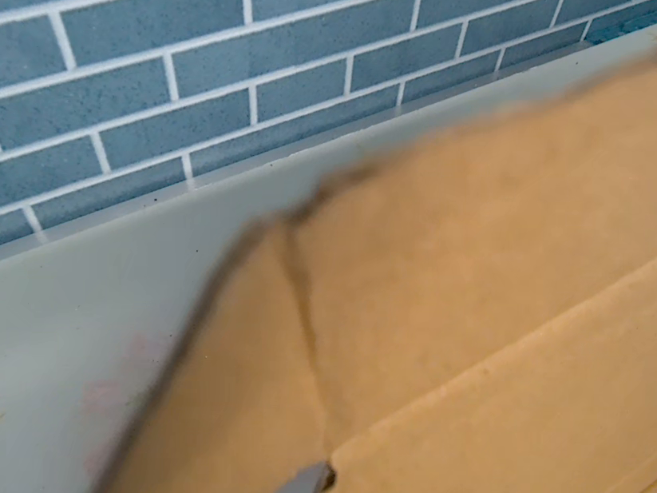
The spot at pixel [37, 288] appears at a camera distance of 36.0 centimetres.
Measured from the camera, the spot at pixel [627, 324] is 11.2 centimetres away.
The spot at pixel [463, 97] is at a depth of 52.5 centimetres.
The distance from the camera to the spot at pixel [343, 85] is 49.4 centimetres.
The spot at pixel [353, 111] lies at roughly 51.9 centimetres from the camera.
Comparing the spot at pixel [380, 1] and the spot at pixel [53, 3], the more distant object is the spot at pixel [380, 1].
